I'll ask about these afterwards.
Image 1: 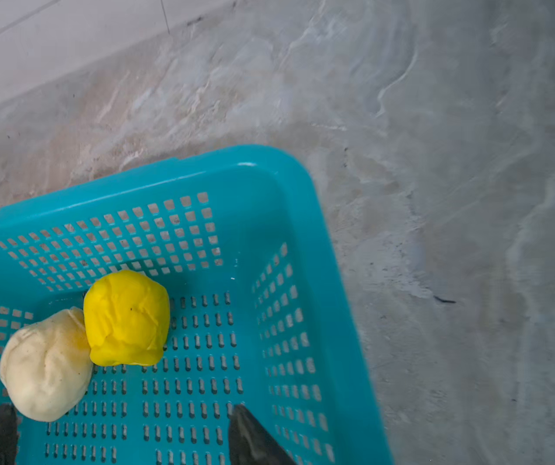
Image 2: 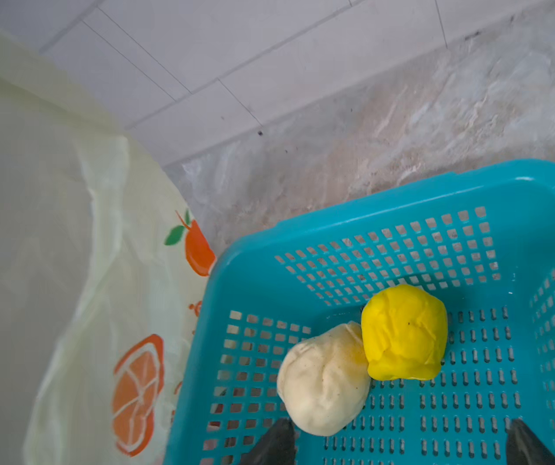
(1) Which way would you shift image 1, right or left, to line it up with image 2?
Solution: right
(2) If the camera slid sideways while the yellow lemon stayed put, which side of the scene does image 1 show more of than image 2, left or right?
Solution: right
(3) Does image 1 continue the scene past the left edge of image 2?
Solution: no
